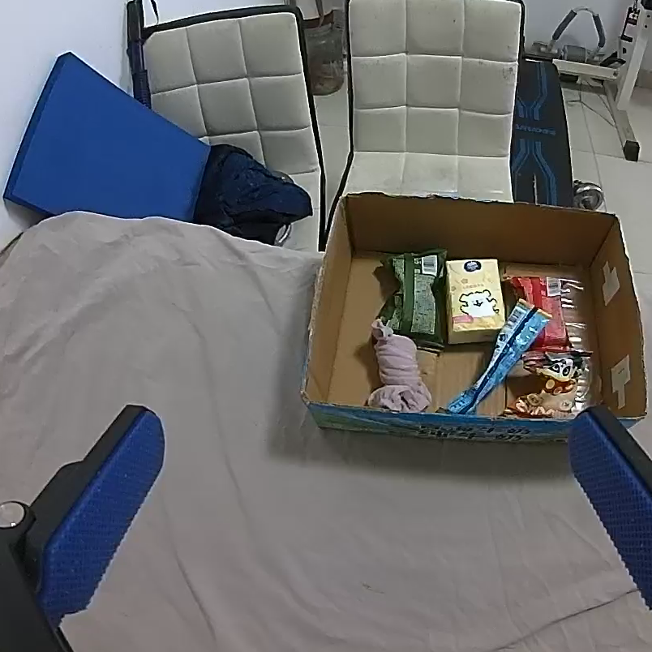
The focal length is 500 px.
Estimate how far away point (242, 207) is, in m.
1.012
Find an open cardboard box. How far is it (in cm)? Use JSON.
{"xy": [619, 312], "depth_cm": 50.2}
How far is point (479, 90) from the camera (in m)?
1.164
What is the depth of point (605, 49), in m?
1.995
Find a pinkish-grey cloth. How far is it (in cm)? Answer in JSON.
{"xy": [198, 401], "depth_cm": 53.9}
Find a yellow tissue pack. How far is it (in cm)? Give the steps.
Location: (473, 311)
Opposite edges: (446, 302), (501, 300)
Size in pixels = sqrt((501 - 446)^2 + (302 - 300)^2) = 55 px
Actual size: about 6.2 cm
Distance = focal length * actual size / size in pixels = 500 * 6.2 / 55 = 56.4 cm
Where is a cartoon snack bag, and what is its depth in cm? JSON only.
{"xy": [551, 381], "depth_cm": 51.6}
